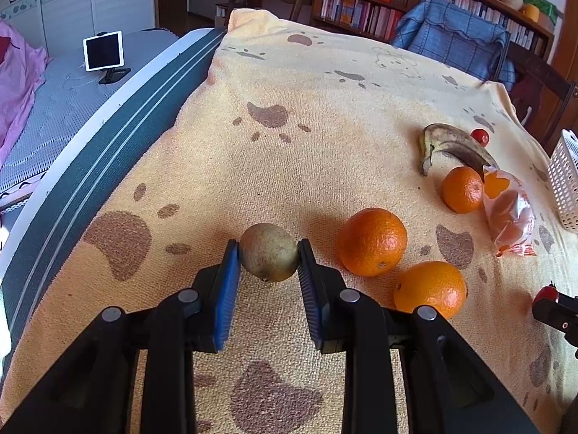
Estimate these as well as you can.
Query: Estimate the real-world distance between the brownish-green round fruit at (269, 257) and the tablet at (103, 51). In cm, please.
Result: approx. 125.5 centimetres
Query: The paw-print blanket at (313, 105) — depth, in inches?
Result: approx. 9.9 inches
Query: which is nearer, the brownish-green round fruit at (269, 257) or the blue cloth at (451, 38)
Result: the brownish-green round fruit
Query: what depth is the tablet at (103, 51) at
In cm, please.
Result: approx. 89.3 centimetres
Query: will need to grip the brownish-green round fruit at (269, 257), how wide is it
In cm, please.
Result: approx. 2.6 centimetres
